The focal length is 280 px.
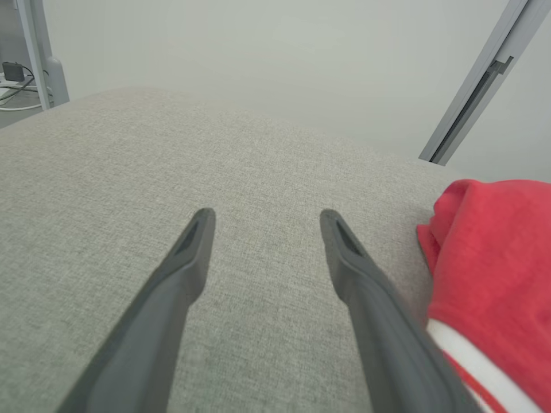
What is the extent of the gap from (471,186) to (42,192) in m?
0.301

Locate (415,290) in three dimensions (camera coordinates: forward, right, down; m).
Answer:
(0.186, 0.093, 0.056)

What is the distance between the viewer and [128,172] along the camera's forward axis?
227mm

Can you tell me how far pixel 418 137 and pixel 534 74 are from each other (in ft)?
0.779

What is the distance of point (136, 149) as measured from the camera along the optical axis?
0.837 ft

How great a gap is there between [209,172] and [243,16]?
491 mm

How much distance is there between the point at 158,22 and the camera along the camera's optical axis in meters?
0.613

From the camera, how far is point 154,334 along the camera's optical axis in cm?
6.2

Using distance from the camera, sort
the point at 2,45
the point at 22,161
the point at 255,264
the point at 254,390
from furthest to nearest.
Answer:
the point at 2,45, the point at 22,161, the point at 255,264, the point at 254,390

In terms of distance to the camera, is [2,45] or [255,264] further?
[2,45]

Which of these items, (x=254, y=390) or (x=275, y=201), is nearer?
(x=254, y=390)

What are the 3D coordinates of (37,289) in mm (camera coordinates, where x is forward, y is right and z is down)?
(144, -123, 43)

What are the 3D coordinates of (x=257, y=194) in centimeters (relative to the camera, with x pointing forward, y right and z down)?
(23.4, -1.5, -1.0)

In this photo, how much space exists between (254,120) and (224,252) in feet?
0.767

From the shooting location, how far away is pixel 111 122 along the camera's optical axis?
0.294 meters

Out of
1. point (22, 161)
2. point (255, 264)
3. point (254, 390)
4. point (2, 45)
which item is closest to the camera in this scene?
point (254, 390)

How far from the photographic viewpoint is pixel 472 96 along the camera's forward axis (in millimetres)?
581

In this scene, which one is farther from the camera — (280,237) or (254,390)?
(280,237)

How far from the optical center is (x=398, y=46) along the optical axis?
54.2 cm

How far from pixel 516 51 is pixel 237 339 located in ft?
2.305

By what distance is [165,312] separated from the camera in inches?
2.62

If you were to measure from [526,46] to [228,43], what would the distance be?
0.591 metres

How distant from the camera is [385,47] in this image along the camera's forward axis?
1.797 ft
